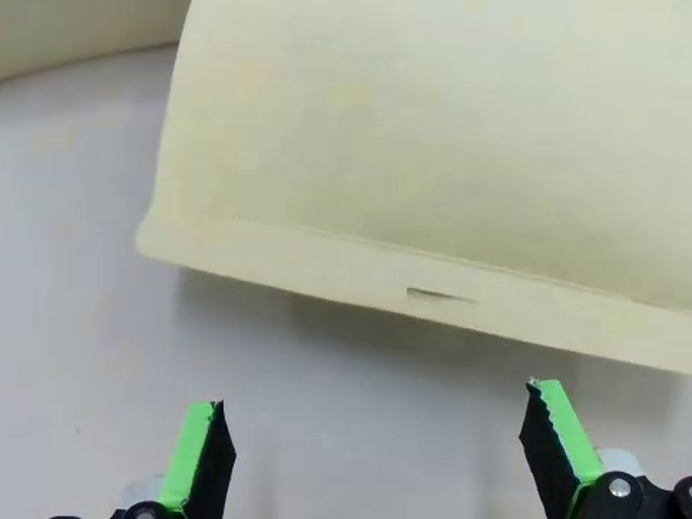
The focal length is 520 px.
depth from camera for the spot at (228, 400)
(Unit: meters) 0.221 metres.
depth from camera for the spot at (113, 492)
(Unit: meters) 0.208 metres.
depth from camera for the spot at (563, 191)
(Unit: meters) 0.166 metres.
depth from camera for the spot at (509, 45)
(Unit: meters) 0.178 metres.
depth from camera for the spot at (580, 155)
(Unit: meters) 0.166 metres.
depth from camera for the spot at (257, 327)
(Unit: meters) 0.231 metres.
